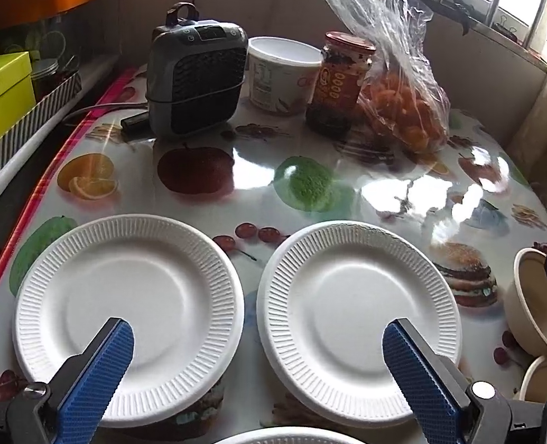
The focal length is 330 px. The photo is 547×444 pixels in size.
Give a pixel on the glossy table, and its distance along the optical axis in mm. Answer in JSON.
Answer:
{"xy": [363, 172], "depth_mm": 381}

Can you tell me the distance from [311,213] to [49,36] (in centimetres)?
51.1

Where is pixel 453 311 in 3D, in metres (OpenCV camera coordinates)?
(0.158, 0.076, 0.245)

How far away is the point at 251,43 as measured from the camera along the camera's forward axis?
399 mm

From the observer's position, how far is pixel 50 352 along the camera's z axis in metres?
0.171

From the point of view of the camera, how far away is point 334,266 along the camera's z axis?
10.80 inches

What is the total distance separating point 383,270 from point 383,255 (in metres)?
0.014

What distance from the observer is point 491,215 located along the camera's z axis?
381mm

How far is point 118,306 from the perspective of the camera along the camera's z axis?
213 mm

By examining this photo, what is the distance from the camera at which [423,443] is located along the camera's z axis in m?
0.179

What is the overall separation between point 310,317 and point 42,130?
1.409ft

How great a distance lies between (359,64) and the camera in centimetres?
35.0

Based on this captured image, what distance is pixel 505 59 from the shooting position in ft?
1.810

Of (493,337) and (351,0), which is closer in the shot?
(493,337)

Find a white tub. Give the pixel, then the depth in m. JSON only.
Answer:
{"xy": [284, 69], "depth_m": 0.388}

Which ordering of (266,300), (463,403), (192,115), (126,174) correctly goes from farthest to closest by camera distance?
(192,115) → (126,174) → (266,300) → (463,403)

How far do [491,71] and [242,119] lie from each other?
0.621 m

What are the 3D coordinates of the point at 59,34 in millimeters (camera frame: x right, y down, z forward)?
(-357, -327, 397)

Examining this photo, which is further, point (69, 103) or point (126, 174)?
point (69, 103)

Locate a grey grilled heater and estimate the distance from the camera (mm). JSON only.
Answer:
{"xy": [197, 81], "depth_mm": 308}
